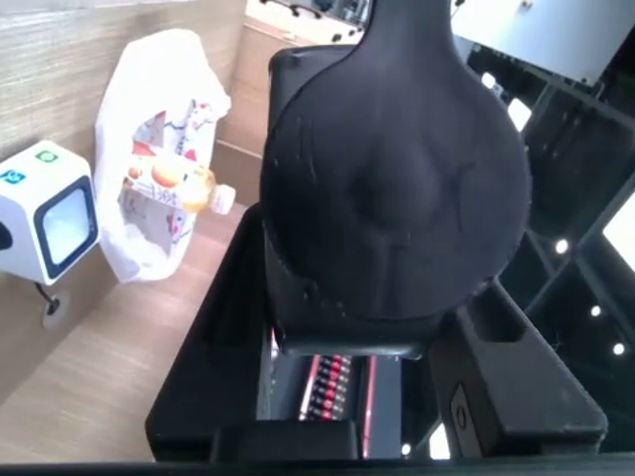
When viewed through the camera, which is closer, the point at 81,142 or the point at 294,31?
the point at 81,142

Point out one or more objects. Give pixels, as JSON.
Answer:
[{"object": "pouch", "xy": [390, 172]}]

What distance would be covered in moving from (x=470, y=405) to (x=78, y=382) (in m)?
0.67

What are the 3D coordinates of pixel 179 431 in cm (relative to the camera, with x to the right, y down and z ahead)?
(-2.1, 3.0, 6.7)

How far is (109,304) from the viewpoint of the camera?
2.402ft

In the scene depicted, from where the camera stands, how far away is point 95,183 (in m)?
0.51

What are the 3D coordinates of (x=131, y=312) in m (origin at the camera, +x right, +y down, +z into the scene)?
(-0.319, 0.128, 0.738)

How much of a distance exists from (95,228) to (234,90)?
0.62 m

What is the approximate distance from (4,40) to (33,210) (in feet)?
0.47

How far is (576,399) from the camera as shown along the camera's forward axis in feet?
0.23

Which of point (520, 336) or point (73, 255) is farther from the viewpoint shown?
point (73, 255)

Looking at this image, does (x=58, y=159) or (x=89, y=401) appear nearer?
(x=58, y=159)

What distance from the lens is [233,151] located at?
1045 millimetres

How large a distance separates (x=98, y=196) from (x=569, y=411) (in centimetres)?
54.4

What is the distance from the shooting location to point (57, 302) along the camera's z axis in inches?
23.40

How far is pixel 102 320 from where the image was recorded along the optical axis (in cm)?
70.4

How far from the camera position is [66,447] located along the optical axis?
539mm

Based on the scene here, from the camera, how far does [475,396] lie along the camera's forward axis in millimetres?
77
